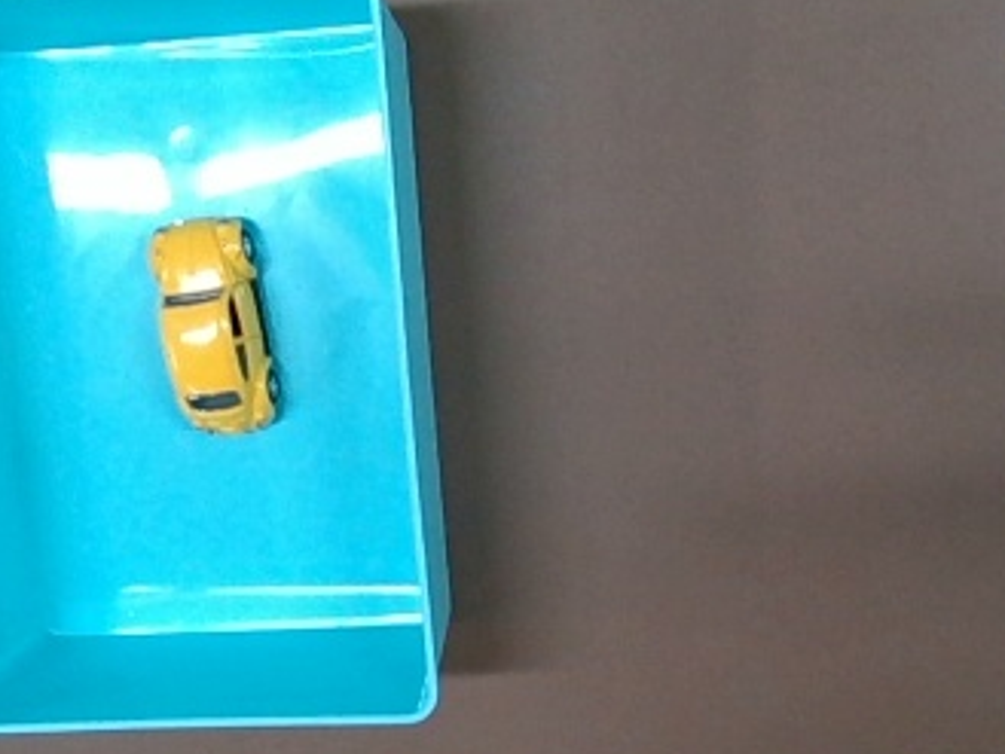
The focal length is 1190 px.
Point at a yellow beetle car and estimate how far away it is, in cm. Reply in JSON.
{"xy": [218, 367], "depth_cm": 55.9}
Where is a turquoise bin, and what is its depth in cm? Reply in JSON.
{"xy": [105, 560], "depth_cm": 62.2}
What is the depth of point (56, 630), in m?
0.629
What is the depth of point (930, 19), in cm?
54.3
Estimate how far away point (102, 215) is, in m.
0.583
